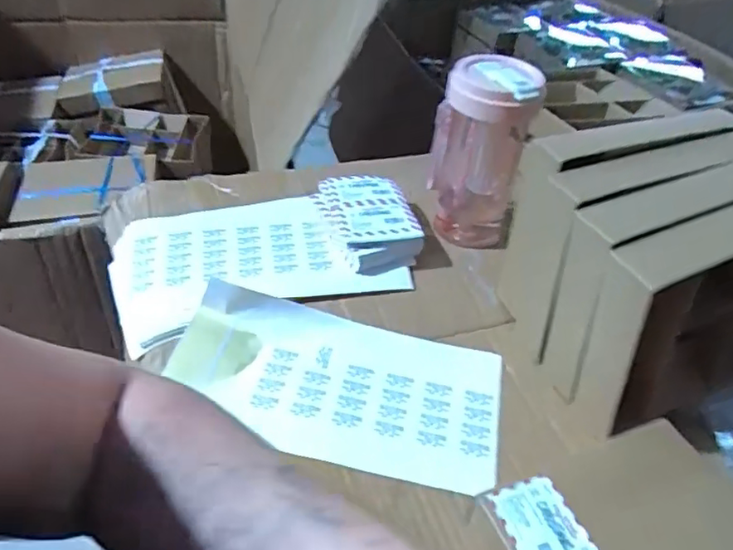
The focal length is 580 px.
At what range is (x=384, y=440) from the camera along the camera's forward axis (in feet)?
1.451

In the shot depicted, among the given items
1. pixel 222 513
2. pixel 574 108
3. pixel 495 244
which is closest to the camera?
pixel 222 513

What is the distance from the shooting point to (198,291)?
533 mm

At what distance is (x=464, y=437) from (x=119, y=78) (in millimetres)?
1116

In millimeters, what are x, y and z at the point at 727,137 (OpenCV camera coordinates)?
(298, -114, 476)

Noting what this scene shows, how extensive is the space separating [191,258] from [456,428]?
0.964 ft

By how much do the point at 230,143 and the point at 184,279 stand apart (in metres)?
0.775

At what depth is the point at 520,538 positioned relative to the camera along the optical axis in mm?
351

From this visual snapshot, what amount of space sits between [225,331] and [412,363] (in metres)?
0.160

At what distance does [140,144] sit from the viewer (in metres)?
1.129

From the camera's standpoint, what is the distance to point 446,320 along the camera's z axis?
547 millimetres

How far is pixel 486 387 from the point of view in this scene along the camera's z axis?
48.4 centimetres

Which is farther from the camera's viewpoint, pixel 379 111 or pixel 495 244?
pixel 379 111

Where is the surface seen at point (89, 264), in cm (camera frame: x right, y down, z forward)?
(-33.2, -1.3, 70.8)

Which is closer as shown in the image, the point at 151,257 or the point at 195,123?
the point at 151,257

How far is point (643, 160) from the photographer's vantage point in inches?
17.55

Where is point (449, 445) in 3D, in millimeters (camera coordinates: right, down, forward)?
(63, 130, 444)

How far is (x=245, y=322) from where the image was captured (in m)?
0.507

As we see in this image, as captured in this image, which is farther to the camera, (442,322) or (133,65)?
(133,65)

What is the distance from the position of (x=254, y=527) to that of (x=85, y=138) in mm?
1060

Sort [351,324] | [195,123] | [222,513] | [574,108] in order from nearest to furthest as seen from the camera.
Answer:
[222,513] → [351,324] → [574,108] → [195,123]

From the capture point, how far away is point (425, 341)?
0.523 m

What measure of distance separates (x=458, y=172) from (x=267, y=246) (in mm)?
211
